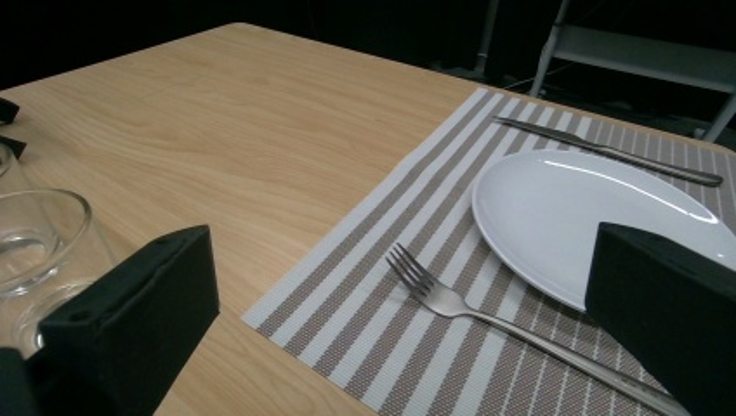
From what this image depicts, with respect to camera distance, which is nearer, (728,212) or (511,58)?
(728,212)

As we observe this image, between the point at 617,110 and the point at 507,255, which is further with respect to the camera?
the point at 617,110

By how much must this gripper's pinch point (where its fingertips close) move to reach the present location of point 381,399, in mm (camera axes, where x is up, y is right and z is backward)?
(-101, -1, -98)

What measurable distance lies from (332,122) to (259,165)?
0.113m

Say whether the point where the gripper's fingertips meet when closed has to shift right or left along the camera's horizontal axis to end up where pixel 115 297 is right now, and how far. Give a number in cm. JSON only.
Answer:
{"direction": "left", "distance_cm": 4.7}

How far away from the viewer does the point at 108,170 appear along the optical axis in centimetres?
36.1

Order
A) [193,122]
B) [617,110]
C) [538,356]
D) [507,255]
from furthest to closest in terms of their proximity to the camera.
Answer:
[617,110] > [193,122] > [507,255] > [538,356]

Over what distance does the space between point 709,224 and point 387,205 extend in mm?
262

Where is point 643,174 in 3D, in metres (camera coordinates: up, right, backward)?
(0.031, 0.256, -0.347)

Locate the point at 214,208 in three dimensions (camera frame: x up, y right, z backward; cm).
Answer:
(-0.1, -13.2, -32.6)

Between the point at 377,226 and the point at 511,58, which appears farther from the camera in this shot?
the point at 511,58

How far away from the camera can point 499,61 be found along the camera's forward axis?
82.07 inches

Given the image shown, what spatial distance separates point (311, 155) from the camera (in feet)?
1.284

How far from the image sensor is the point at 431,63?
2.265 metres

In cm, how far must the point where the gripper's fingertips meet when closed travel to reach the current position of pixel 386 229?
20.0

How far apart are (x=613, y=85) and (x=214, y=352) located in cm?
231.1

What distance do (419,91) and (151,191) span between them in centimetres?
35.3

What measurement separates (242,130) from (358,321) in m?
0.275

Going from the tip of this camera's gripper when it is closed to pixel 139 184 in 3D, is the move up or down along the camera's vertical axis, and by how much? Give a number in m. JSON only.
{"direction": "up", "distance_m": 0.028}

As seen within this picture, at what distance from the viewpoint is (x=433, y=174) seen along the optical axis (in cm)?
37.3

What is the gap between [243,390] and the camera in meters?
0.212

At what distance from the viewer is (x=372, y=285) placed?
0.269 metres

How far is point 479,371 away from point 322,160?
0.805 feet

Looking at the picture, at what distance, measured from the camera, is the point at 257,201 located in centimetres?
33.4

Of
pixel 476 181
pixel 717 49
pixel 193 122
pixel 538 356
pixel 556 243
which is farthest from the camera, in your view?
pixel 717 49

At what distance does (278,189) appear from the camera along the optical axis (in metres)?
0.347

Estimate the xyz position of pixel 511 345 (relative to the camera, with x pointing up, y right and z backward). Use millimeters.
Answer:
(-87, 91, -237)
